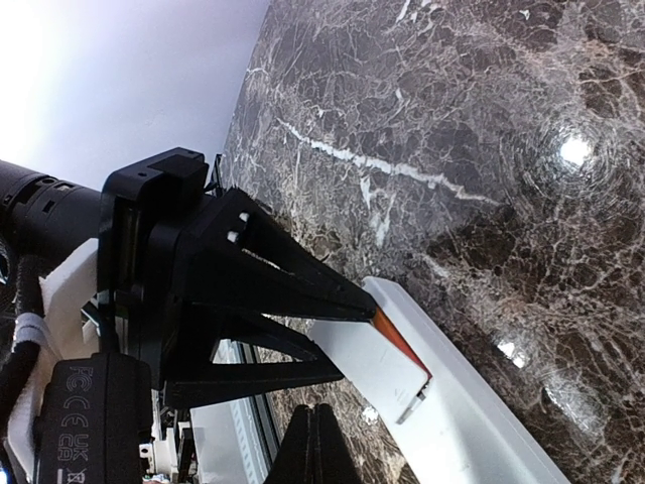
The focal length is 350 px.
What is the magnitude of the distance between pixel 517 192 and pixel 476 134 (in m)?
0.03

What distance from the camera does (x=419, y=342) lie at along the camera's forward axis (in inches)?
4.55

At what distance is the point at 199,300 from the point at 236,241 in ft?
0.12

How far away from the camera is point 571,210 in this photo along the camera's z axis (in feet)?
0.28

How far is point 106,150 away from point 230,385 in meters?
0.62

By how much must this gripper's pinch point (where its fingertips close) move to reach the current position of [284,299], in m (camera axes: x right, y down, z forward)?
(-0.010, -0.033, 0.021)

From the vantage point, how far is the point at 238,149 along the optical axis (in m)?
0.49

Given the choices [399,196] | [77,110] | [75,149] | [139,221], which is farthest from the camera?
[75,149]

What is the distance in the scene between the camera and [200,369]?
4.83 inches

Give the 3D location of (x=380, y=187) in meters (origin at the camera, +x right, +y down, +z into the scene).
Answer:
(0.035, -0.029, 0.178)

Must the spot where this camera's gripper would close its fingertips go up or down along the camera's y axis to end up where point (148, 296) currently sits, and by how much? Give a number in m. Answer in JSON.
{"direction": "up", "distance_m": 0.035}

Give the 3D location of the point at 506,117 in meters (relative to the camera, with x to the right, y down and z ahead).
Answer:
(0.072, -0.046, 0.109)

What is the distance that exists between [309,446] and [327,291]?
0.06 metres

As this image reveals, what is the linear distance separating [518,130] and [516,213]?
1.19 inches

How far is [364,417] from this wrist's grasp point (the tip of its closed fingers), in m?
0.09

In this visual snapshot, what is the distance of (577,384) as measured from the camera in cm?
7.5

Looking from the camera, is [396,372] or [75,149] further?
[75,149]

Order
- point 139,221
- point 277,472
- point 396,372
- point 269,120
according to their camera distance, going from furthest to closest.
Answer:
point 269,120 > point 396,372 > point 139,221 > point 277,472

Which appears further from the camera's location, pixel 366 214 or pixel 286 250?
pixel 366 214

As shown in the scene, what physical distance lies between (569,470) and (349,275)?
149mm

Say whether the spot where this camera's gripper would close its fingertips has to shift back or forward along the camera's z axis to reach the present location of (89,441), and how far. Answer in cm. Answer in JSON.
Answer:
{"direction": "back", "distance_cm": 4.4}

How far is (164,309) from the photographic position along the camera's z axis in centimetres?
10.2

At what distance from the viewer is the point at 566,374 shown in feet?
0.26

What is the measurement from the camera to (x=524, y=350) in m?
0.10

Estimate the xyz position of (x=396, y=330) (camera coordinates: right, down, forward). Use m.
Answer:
(0.032, 0.033, 0.126)

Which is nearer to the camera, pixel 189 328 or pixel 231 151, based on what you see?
pixel 189 328

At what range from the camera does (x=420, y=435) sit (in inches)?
4.09
